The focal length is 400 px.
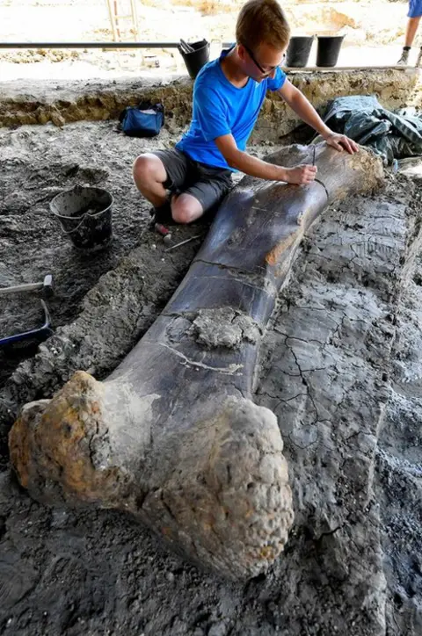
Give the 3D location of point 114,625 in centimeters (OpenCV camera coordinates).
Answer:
(-24, 75, 99)

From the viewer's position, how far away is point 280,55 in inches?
70.2

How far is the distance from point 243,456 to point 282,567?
1.28 feet

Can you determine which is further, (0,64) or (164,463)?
(0,64)

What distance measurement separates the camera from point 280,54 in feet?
5.83

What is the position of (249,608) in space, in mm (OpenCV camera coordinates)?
(99, 753, 1043)

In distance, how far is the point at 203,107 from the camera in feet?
6.62

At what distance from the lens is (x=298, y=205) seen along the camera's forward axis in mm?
2084

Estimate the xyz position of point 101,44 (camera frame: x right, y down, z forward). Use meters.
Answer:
(-1.38, -3.45, 5.07)

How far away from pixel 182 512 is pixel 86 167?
2974 mm

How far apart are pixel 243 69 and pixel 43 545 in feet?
6.78

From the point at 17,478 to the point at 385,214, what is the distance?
2.29m

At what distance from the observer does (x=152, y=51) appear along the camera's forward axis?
349 inches

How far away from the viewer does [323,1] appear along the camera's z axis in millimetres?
10820

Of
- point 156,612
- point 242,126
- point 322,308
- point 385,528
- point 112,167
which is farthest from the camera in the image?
point 112,167

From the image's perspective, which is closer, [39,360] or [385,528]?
[385,528]

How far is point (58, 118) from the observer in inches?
164

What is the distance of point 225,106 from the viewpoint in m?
2.07

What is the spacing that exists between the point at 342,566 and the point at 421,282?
2076 millimetres

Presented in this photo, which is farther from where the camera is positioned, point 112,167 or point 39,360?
point 112,167

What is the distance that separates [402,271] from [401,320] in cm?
29

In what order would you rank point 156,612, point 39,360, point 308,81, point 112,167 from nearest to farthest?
1. point 156,612
2. point 39,360
3. point 112,167
4. point 308,81

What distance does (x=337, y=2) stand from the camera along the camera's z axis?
1080cm
